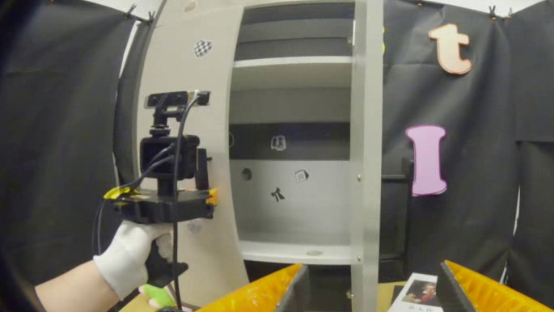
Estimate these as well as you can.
1. How much distance separates the camera from the spot at pixel (403, 51)?
36.1 inches
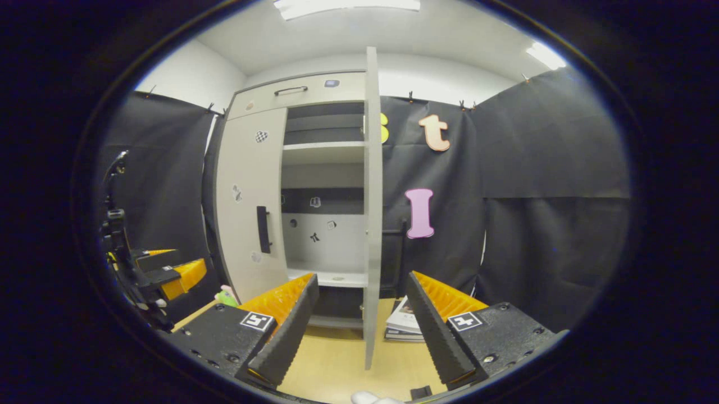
2. How much distance separates the camera from the spot at pixel (413, 297)?
4.8 inches
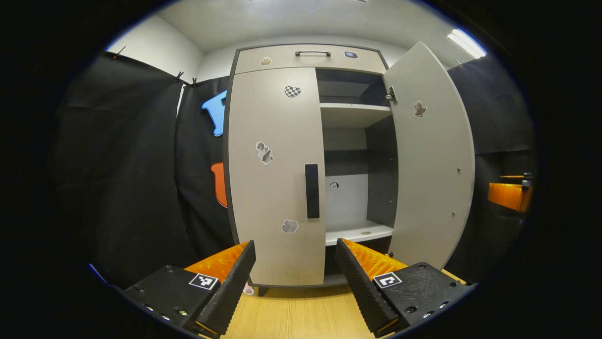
3. How much distance separates the camera from the spot at pixel (189, 198)?
33.0 inches
